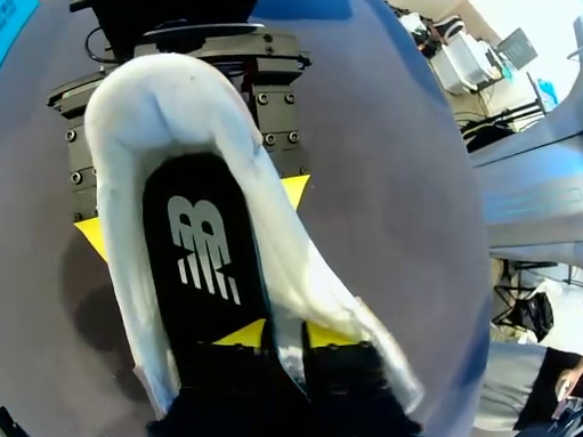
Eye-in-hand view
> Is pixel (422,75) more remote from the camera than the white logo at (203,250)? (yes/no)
yes
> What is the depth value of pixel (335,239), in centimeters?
18.0 cm
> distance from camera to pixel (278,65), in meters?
0.095 m
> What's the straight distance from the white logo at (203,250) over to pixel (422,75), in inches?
13.5 in
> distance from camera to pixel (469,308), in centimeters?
22.8 cm
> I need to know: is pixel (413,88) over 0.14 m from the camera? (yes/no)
yes
